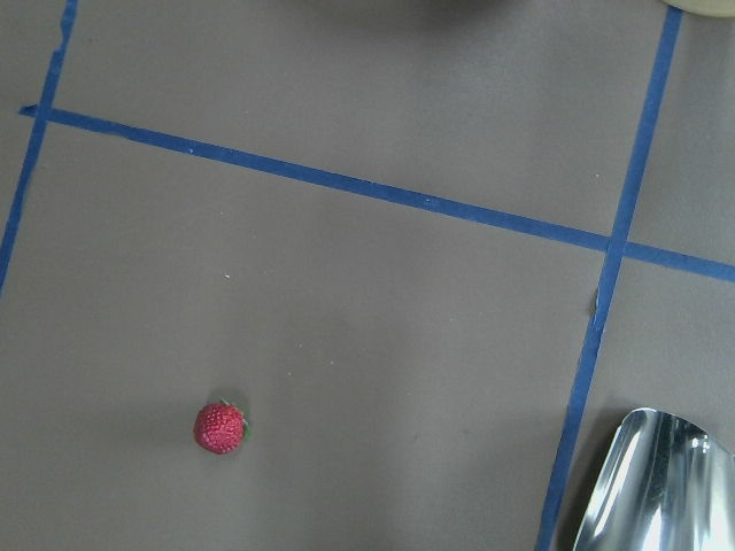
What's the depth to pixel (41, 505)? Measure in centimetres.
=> 36.2
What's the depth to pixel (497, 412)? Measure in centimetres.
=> 33.7
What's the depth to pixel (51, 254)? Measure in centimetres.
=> 36.8
